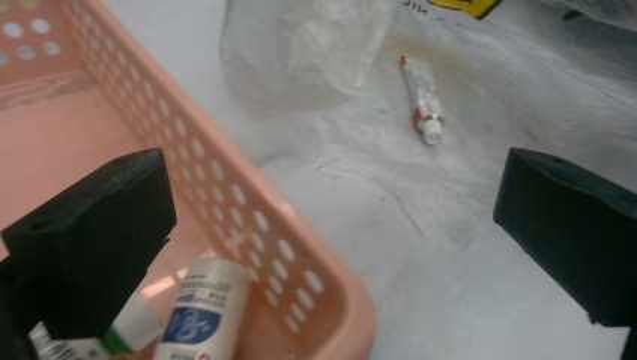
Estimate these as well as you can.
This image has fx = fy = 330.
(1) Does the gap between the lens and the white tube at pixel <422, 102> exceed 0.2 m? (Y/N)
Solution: Y
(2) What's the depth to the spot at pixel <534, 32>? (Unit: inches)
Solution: 18.3
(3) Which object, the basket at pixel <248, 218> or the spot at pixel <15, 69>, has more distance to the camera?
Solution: spot at pixel <15, 69>
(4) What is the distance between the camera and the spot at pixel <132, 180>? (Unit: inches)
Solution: 2.7
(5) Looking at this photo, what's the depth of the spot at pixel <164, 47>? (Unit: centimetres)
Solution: 28.9
